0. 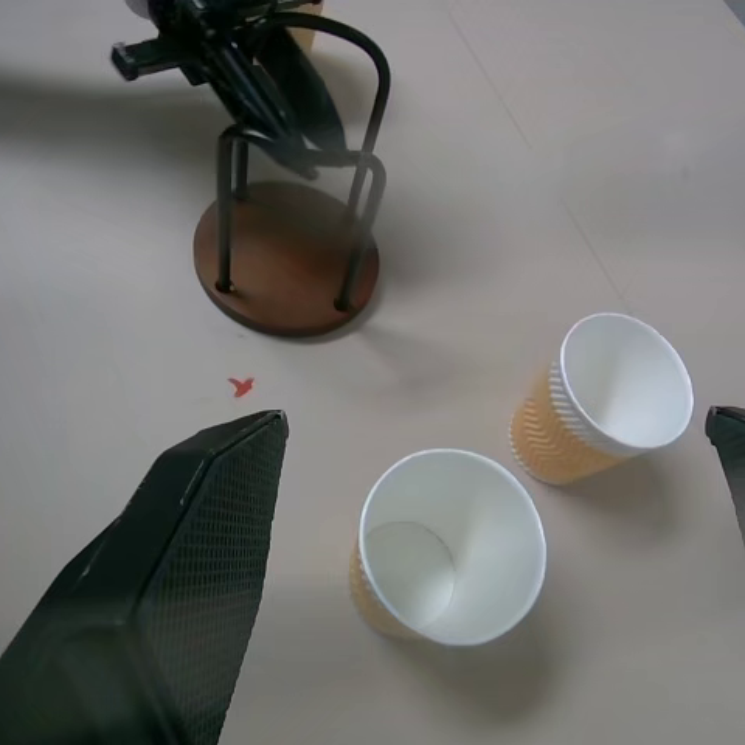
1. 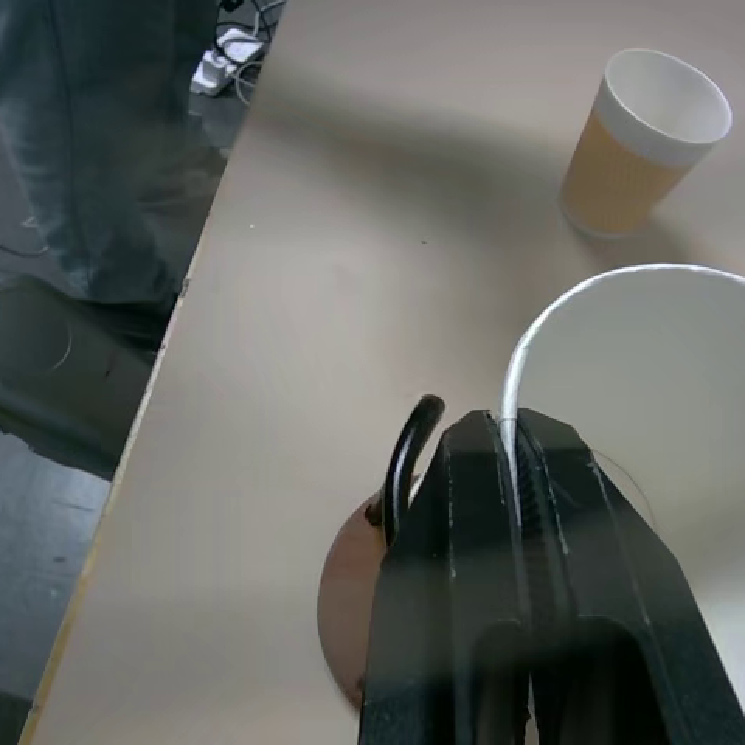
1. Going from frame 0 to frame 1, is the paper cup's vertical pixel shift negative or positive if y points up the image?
positive
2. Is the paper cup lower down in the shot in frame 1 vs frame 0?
no
